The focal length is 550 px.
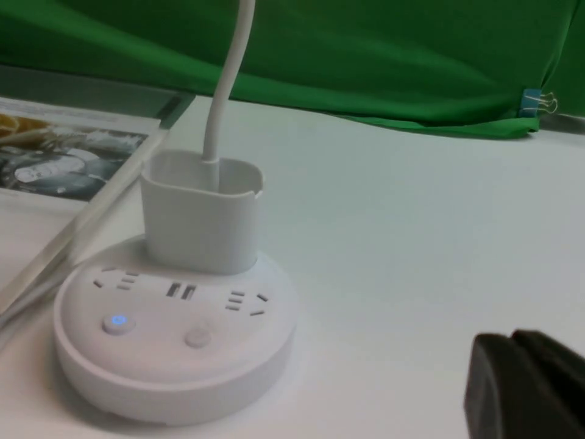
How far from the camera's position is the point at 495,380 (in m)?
0.090

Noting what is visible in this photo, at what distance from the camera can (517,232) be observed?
45.8cm

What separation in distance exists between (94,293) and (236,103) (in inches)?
15.05

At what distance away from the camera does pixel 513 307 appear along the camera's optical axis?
375 mm

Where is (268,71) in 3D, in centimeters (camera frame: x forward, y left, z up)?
(63.1, 2.7, 16.8)

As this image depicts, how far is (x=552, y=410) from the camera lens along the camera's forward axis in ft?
0.267

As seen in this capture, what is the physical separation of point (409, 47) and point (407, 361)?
388 mm

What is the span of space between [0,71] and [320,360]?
0.552 m

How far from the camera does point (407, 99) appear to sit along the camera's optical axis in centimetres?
63.1

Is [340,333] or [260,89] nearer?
[340,333]

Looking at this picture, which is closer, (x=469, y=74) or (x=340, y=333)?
(x=340, y=333)

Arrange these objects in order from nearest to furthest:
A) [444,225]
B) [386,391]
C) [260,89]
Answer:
1. [386,391]
2. [444,225]
3. [260,89]

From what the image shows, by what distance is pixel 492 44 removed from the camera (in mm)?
584

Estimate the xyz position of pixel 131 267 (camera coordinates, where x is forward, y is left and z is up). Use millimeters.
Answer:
(332, 96, -29)

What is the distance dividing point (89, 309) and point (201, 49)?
0.429 metres

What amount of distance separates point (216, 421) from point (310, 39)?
44.4 cm

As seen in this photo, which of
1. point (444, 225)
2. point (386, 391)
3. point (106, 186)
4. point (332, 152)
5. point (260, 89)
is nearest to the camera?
point (386, 391)

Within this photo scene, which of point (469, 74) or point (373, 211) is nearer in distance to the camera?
point (373, 211)

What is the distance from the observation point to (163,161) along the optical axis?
32.3 cm

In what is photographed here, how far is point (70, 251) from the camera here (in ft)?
1.197

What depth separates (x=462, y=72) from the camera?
1.977ft

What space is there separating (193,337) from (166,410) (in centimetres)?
3.8

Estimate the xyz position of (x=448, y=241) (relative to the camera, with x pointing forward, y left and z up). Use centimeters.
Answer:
(43.8, -12.4, -1.8)
